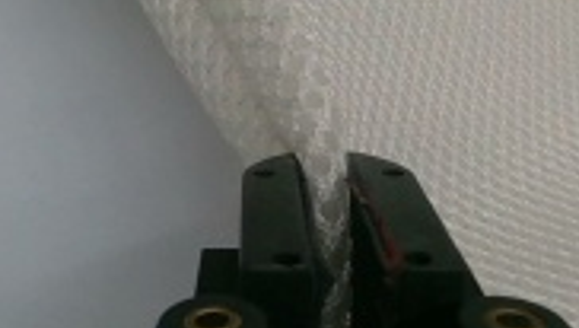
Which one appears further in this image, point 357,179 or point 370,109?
point 370,109

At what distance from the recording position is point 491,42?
17.8 cm

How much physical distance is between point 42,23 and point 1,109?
1.09 inches

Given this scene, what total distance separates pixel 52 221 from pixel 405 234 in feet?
0.294

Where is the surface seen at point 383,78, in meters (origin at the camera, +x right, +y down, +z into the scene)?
(0.022, -0.020, 0.165)

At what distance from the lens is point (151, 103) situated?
0.547 ft

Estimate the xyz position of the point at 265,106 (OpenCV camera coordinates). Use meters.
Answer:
(-0.004, -0.010, 0.124)

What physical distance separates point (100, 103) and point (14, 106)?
0.065ft

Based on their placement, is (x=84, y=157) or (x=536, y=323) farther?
(x=84, y=157)

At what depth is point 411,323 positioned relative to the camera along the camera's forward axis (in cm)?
8.0

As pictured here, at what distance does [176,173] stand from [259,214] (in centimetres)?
7.1

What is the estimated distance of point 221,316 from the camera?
7.4 centimetres

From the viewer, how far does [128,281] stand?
0.143 m

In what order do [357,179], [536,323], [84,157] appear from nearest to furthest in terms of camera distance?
1. [536,323]
2. [357,179]
3. [84,157]

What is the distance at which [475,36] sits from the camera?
177mm

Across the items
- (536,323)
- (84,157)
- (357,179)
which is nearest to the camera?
(536,323)

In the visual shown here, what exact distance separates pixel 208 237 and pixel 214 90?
1.44 inches

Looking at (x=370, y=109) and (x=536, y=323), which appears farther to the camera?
(x=370, y=109)

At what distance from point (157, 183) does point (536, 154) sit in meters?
0.090

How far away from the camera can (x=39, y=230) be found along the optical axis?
146 mm

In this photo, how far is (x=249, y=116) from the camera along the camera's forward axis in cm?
12.8

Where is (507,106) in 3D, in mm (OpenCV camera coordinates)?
(53, -14, 172)

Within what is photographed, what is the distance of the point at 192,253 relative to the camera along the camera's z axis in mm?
148
